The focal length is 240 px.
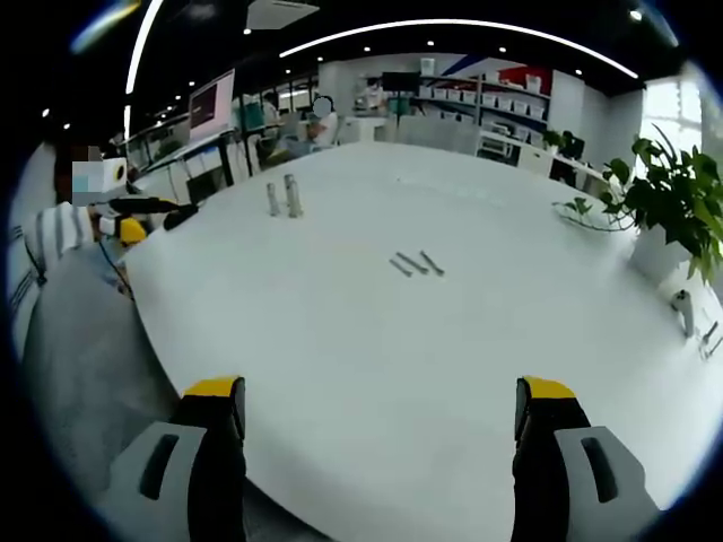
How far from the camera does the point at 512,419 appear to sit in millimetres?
142

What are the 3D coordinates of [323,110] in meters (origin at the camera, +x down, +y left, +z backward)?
(-1.737, 0.525, -2.043)

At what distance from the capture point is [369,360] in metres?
0.19

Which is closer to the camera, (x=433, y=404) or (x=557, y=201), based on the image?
(x=433, y=404)

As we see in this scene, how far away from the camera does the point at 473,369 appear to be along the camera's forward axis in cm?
18.3

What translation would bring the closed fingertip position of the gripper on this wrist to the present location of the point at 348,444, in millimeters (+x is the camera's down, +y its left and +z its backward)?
(58, 22, -13)

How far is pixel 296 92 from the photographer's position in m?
4.27

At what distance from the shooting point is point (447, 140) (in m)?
0.96

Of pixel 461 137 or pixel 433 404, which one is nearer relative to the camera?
pixel 433 404

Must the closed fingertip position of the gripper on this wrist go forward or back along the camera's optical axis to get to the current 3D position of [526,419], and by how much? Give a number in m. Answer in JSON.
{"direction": "back", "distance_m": 0.073}

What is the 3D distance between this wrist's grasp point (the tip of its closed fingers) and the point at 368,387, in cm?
5.7

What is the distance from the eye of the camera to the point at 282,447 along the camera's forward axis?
132 millimetres

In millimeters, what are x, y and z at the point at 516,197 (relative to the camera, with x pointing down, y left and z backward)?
(-203, -371, -519)

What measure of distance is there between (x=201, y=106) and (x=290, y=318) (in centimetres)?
101.0

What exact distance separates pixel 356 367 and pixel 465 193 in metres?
0.47

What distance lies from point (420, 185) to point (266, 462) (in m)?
0.57

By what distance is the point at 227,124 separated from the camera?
59.0cm

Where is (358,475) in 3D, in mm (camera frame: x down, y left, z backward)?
(135, 10, -119)

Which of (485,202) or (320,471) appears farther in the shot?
(485,202)

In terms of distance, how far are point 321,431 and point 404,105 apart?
4117mm

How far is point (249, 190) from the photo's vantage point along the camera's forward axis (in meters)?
0.56

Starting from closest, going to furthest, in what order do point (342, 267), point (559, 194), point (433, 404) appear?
point (433, 404) → point (342, 267) → point (559, 194)

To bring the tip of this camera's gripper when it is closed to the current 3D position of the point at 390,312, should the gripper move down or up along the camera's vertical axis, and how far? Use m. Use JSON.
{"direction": "up", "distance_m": 0.025}

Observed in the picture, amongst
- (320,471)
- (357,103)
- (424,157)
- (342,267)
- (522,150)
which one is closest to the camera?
(320,471)

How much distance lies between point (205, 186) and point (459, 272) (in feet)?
7.77

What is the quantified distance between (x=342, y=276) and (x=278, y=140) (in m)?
2.60

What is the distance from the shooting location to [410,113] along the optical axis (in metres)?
3.24
